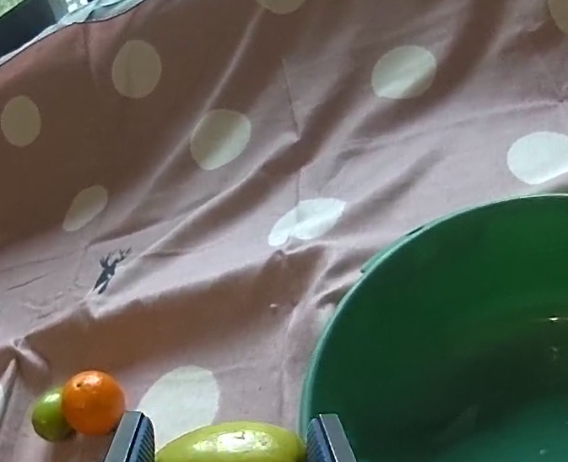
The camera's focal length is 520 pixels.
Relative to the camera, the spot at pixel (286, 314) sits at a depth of 342 millimetres.
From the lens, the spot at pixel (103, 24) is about 582 millimetres away.
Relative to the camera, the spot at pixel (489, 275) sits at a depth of 260 millimetres.
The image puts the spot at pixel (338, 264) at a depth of 329 millimetres.
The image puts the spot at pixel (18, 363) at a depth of 392 millimetres.
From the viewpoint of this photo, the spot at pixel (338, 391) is 222 millimetres away.
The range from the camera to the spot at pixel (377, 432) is 237 millimetres.
